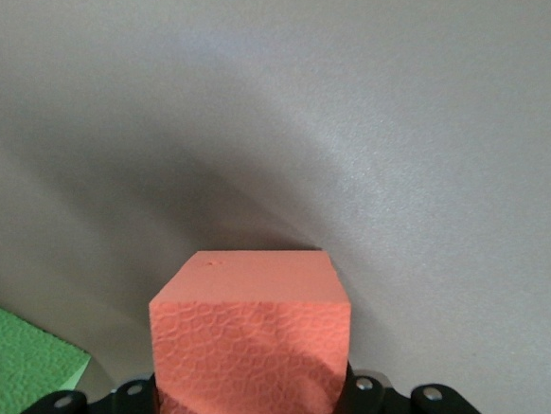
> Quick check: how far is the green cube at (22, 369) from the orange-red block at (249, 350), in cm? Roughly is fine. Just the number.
11
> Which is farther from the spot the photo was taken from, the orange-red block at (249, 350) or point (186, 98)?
point (186, 98)
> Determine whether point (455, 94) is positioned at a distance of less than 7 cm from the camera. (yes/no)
No
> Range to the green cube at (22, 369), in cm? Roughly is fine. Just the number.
15
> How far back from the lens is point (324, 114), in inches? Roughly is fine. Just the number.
6
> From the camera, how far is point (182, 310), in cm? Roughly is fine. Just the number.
10
